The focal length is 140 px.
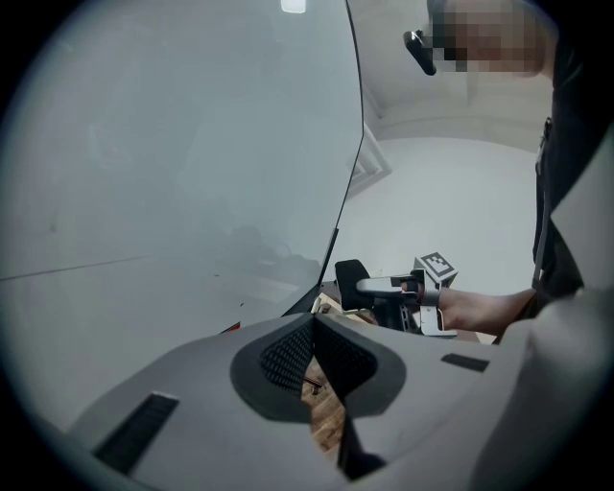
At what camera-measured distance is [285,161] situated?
0.670 ft

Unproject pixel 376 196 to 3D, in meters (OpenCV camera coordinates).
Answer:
(0.800, -0.562, 1.577)

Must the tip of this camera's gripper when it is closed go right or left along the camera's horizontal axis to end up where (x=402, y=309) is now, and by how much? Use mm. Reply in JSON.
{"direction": "right", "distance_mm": 155}

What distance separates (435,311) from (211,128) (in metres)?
0.36

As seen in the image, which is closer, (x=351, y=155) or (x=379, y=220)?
(x=351, y=155)

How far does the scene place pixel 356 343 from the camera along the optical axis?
0.06 m

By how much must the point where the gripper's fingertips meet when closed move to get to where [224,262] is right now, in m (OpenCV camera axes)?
(-0.109, -0.031, 0.049)

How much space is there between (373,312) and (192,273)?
27.5 centimetres

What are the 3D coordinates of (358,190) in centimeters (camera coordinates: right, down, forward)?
(63.5, -68.5, 174.6)

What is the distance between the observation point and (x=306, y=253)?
448 mm

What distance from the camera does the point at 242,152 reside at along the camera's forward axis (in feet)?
0.43

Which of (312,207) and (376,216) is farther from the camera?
(376,216)

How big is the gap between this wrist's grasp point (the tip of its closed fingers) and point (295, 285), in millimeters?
346

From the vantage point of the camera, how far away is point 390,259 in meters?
1.39

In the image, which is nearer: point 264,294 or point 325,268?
point 264,294

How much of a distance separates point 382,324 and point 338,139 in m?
0.49

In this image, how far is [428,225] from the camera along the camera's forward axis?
1.18 m

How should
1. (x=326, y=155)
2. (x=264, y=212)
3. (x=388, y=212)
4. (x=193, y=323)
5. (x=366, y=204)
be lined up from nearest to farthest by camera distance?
(x=193, y=323) < (x=264, y=212) < (x=326, y=155) < (x=388, y=212) < (x=366, y=204)

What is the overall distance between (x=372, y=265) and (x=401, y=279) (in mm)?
1408

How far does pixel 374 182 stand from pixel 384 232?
63.9 centimetres

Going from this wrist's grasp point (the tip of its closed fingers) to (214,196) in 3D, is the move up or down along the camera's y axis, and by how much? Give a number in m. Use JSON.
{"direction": "up", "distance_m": 0.099}

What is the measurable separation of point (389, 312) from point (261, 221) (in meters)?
0.26

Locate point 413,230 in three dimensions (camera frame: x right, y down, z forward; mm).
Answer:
(1048, -130, 1274)

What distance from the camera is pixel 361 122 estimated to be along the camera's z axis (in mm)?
576

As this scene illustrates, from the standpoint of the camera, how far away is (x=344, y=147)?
46.4 cm

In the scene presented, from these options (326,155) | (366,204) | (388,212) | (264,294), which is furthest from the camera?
(366,204)

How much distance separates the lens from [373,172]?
1602 mm
